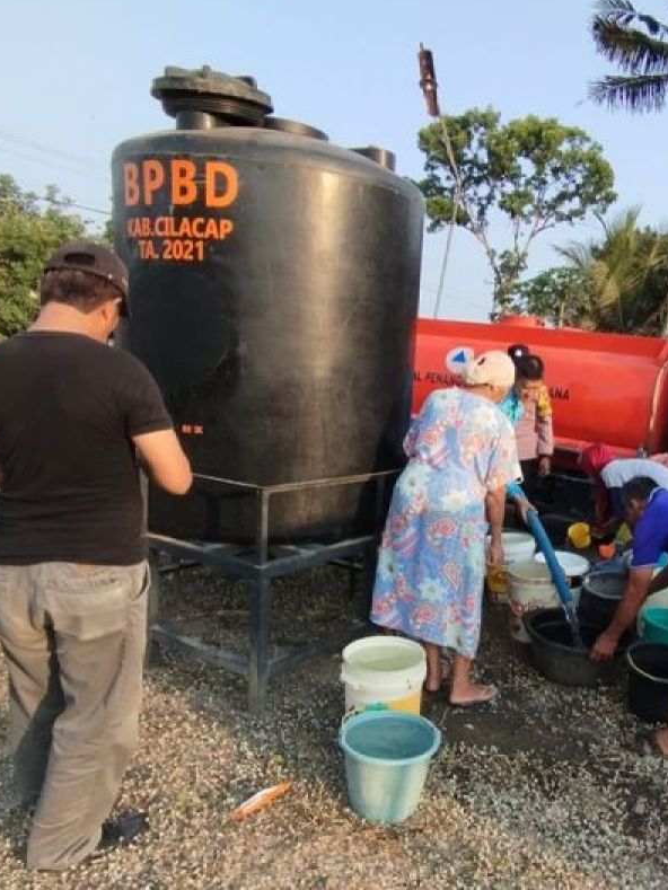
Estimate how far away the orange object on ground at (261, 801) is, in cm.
270.1
